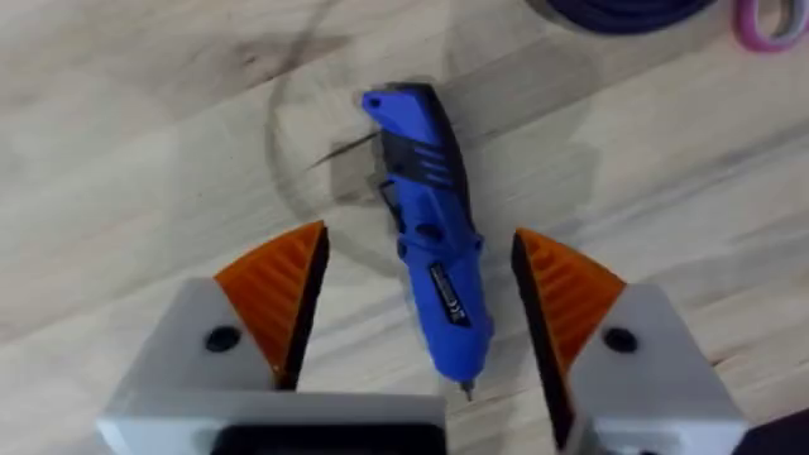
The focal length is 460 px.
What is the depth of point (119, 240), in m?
0.315
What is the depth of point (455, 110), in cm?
30.1
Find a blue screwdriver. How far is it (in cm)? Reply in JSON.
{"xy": [425, 188], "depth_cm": 27.6}
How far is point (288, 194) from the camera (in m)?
0.312
